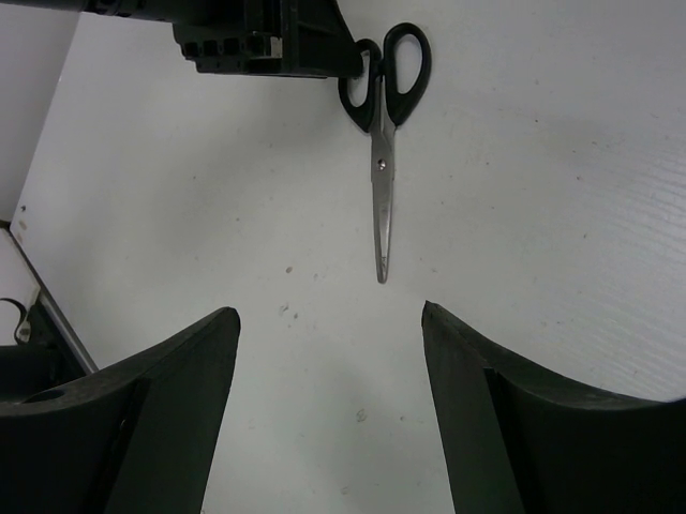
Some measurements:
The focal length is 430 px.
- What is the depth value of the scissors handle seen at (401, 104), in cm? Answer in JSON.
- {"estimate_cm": 25.6}
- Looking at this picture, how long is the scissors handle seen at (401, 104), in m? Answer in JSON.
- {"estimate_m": 0.060}
